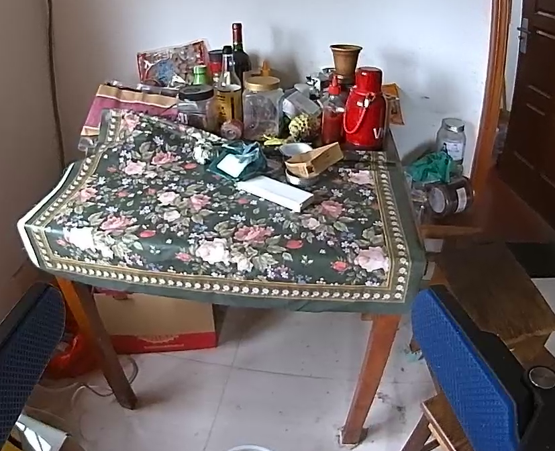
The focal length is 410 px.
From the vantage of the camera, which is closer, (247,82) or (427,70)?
(247,82)

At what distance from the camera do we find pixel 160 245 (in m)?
0.659

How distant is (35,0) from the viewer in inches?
41.43

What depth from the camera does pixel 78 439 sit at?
98.2 centimetres

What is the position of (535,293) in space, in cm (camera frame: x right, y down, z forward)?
(64.7, 18.8, 87.9)

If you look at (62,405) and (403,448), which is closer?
(403,448)

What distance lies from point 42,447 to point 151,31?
3.830 ft

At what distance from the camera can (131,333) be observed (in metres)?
1.188

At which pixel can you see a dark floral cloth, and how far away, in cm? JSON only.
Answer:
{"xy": [219, 225], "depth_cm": 70.4}

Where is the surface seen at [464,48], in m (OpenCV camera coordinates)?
(0.575, -0.505, 1.064)

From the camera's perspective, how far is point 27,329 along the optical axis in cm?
8.2

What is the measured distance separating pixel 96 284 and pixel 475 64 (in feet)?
3.861

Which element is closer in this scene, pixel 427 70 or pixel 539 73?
pixel 427 70

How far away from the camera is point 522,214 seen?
1886mm

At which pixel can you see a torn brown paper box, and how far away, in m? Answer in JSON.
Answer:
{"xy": [314, 158], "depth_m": 0.801}

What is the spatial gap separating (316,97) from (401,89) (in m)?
0.272

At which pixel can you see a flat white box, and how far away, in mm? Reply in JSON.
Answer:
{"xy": [279, 191], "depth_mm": 771}

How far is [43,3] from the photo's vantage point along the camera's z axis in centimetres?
109.1

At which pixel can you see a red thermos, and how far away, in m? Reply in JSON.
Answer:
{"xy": [364, 118], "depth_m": 0.890}

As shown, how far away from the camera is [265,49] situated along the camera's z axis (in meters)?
1.142

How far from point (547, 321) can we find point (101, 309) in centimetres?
117.3

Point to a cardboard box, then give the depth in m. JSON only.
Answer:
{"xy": [156, 322], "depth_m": 1.174}
